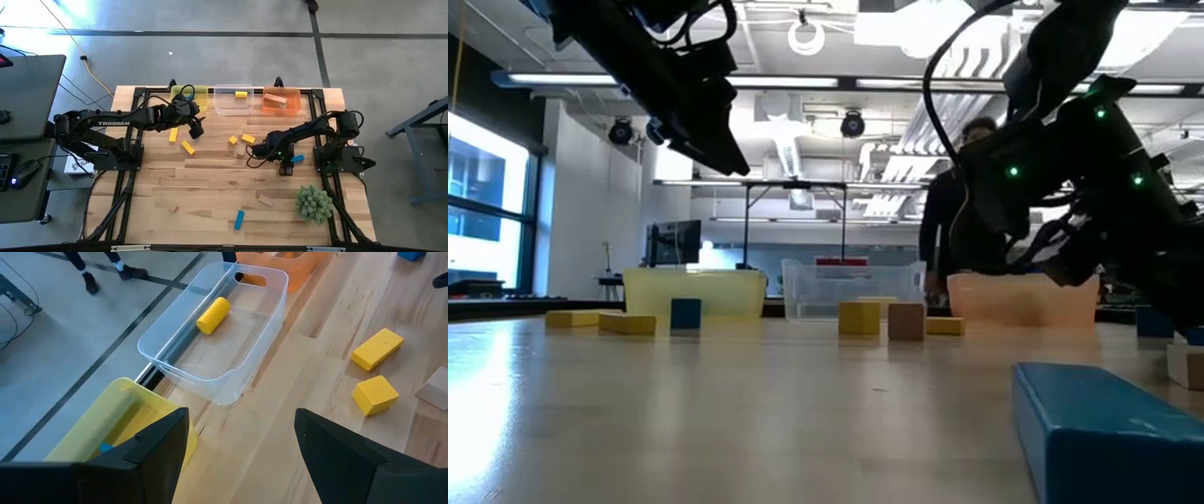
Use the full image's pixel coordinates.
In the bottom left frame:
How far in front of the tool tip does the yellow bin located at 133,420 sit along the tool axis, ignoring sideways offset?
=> 191 mm.
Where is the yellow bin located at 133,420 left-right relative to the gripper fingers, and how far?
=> Left 144 mm.
